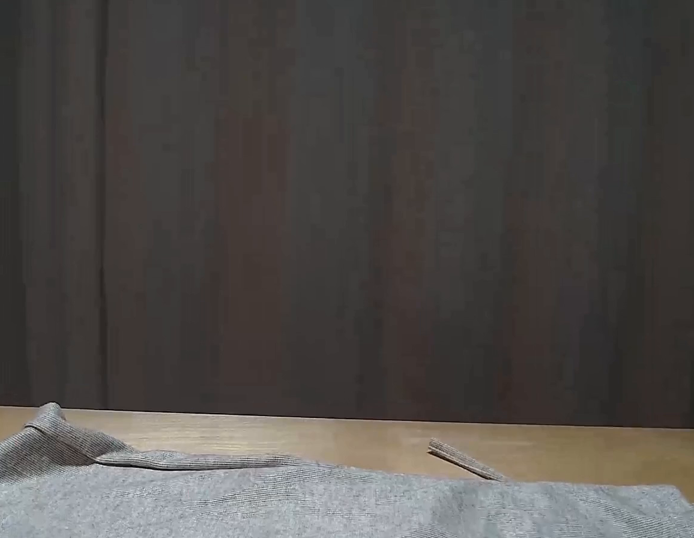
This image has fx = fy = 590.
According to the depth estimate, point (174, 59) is 0.964 m from the camera.
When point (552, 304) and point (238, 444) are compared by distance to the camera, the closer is point (238, 444).
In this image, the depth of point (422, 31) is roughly 0.989 m.
